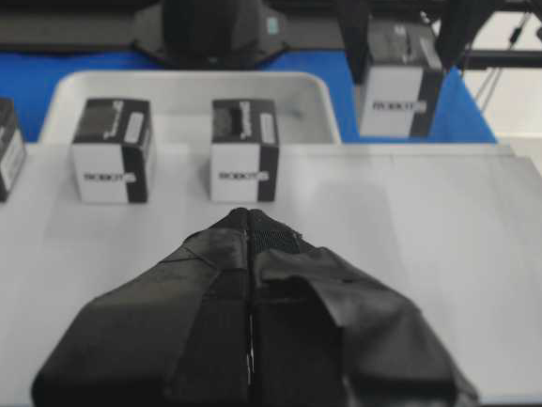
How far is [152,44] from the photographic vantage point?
755mm

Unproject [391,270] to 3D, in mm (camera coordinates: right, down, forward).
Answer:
(82, 46, 412)

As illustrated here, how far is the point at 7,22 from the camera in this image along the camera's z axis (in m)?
0.801

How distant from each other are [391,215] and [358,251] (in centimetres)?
4.8

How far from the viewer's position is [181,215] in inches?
17.31

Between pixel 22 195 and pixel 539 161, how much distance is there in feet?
6.347

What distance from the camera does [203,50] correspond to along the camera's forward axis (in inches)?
29.19

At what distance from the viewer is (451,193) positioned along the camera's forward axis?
475mm

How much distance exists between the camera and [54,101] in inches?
23.88

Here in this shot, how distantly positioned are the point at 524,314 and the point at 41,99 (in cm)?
54.3

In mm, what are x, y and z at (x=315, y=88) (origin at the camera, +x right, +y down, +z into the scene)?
(49, -127, 663)

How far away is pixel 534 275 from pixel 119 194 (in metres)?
0.300

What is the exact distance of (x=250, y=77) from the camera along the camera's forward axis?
2.179 ft

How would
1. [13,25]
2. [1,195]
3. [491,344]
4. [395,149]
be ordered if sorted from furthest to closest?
[13,25], [395,149], [1,195], [491,344]

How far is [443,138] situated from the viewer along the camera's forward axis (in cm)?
65.7

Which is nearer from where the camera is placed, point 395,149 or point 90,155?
point 90,155

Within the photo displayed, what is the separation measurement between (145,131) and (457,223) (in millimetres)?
241

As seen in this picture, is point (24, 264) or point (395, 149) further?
point (395, 149)

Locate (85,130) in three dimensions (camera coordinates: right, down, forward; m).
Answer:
(-0.130, -0.051, 0.414)

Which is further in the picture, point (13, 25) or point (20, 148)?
point (13, 25)

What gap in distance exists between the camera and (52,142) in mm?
564

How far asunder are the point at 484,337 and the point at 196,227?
0.206 metres

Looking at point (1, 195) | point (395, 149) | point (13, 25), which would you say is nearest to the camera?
point (1, 195)
